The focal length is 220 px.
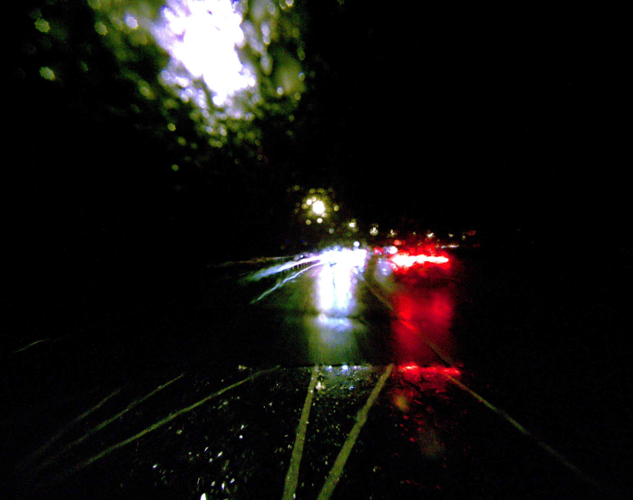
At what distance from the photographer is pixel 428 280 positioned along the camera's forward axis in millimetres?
6869

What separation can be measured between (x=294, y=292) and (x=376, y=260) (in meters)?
28.2

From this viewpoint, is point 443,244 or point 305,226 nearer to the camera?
point 443,244

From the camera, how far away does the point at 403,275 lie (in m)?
7.20

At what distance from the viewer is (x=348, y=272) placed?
51.1 feet

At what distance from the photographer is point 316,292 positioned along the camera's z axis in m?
8.89

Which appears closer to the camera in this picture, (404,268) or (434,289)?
(434,289)

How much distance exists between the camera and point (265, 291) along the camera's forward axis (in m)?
8.95

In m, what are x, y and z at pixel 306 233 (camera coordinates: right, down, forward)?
(-1.91, -3.15, 36.25)

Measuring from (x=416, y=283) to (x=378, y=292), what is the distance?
5.53ft

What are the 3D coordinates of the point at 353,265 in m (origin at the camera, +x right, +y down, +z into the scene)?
(3.47, 1.26, 21.83)

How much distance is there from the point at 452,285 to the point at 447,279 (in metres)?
0.21

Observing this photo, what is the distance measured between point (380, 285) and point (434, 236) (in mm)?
3637

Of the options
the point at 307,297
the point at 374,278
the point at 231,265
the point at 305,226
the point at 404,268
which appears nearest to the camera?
the point at 404,268

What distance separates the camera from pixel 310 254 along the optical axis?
36.4 m

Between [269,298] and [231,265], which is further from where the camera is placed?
[231,265]

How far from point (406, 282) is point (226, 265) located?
376 inches

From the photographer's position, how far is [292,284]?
10.9m

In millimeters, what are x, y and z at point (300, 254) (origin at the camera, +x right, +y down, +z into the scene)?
(-2191, 260, 28945)

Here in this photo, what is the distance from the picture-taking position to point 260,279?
9072 millimetres

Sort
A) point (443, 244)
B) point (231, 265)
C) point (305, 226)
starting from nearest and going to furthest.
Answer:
point (443, 244) → point (231, 265) → point (305, 226)

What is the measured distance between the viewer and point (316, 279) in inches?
491

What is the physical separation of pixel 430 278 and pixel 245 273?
1159cm
